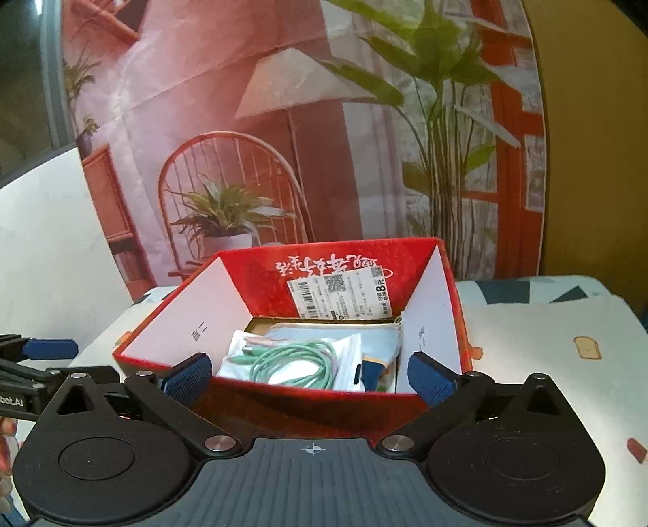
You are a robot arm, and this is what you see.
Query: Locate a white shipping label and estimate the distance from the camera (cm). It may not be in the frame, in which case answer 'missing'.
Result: column 340, row 296, 41.0 cm
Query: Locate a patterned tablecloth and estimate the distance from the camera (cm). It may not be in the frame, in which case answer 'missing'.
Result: column 547, row 324, 33.6 cm
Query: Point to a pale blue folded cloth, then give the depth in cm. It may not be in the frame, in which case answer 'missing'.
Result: column 377, row 341, 34.6 cm
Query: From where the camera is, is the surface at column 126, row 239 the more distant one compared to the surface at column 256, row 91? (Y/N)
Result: Y.
